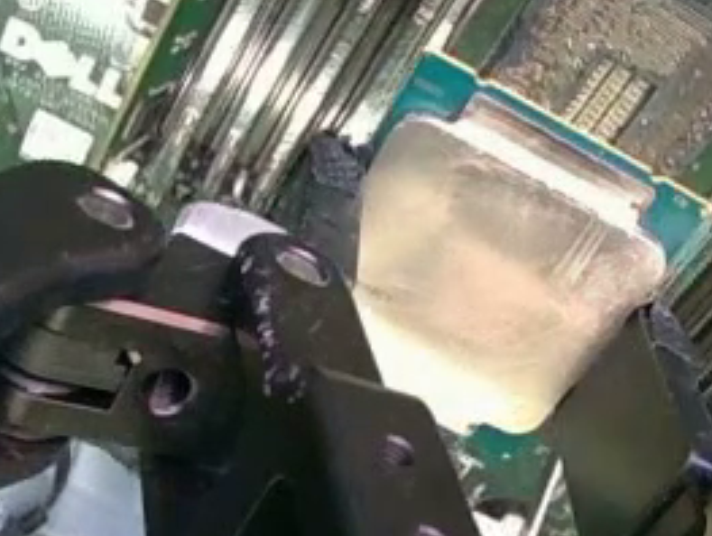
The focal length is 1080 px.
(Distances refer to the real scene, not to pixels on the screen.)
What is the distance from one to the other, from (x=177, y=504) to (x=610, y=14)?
0.15 meters

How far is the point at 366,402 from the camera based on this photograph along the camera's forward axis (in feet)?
0.30

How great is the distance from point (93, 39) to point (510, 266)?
0.12 m

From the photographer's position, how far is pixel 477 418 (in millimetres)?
157

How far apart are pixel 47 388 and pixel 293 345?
2.3 centimetres

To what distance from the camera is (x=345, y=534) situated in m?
0.08

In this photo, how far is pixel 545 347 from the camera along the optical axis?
0.15 metres

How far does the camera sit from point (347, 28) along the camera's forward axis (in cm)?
21.8

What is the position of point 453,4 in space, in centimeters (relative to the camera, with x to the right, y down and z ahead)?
(1.9, -5.1, 21.4)

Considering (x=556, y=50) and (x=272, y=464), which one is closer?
(x=272, y=464)

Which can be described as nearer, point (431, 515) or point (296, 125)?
point (431, 515)

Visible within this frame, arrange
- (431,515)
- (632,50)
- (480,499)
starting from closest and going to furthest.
(431,515) → (632,50) → (480,499)

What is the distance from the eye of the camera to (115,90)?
23.0 cm

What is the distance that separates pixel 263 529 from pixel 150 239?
0.03m

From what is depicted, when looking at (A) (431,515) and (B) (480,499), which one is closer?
(A) (431,515)

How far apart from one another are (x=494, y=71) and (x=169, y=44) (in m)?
0.07

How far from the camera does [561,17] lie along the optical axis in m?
0.21

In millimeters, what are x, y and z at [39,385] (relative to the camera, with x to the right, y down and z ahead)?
(-29, 11, 100)

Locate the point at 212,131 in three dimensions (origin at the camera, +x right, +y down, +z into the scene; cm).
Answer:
(-3.0, -2.8, 22.9)

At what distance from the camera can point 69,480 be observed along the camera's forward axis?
30.5 centimetres

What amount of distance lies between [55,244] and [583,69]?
14.5 cm

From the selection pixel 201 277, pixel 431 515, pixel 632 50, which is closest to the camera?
pixel 431 515

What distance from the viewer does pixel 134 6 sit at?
220mm
